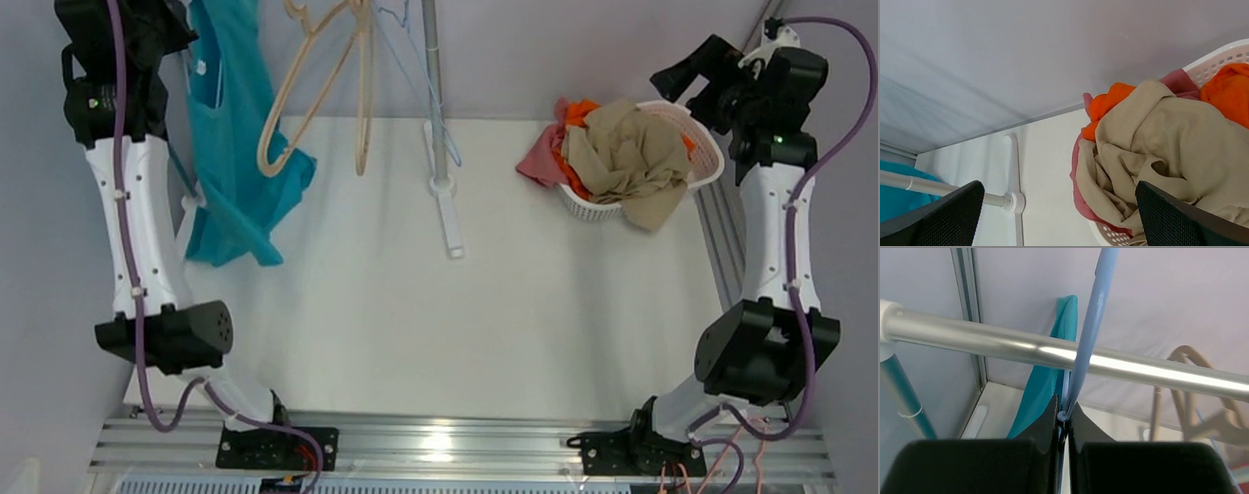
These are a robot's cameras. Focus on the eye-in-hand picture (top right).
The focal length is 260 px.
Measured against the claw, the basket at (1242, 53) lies right.
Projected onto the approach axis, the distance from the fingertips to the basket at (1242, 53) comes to 27 centimetres.
